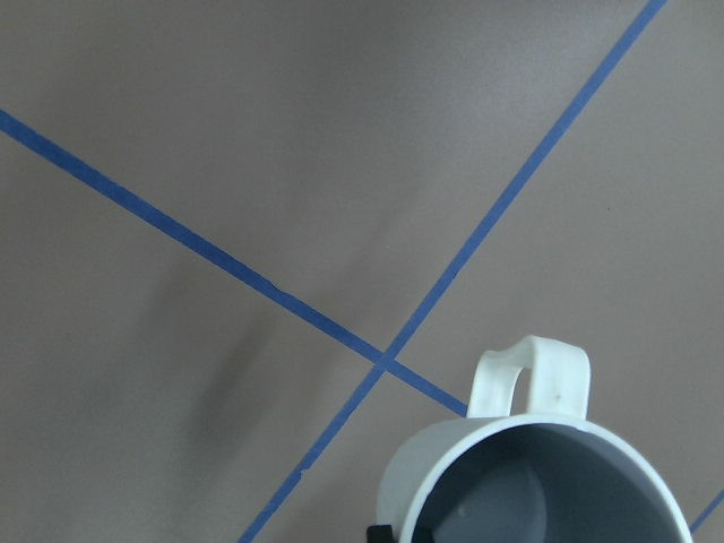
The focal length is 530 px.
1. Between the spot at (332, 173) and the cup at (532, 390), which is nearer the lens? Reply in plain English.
Looks like the cup at (532, 390).
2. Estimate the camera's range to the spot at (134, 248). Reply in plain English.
I'd estimate 12.3 inches.
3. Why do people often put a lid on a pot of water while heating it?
A lid keeps the heat in, so the water boils sooner.
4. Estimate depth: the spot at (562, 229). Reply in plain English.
I'd estimate 14.9 inches.
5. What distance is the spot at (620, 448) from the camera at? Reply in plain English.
That's 6.8 inches.
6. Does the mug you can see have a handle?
Yes, it does.
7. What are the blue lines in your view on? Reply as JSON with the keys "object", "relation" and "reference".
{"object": "blue lines", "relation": "on", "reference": "grey surface"}
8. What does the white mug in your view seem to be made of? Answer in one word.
Ceramic
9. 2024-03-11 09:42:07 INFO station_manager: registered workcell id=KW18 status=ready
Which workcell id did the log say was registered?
The workcell id is KW18.
